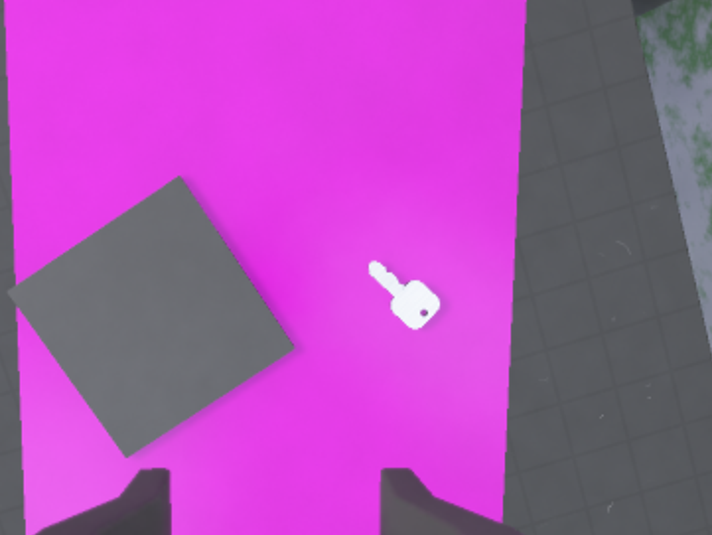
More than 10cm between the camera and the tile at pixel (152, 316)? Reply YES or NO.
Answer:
YES
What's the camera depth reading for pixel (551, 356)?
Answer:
~34.7cm
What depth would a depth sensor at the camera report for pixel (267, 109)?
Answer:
~31.2cm
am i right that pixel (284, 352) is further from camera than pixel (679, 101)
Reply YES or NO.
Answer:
NO
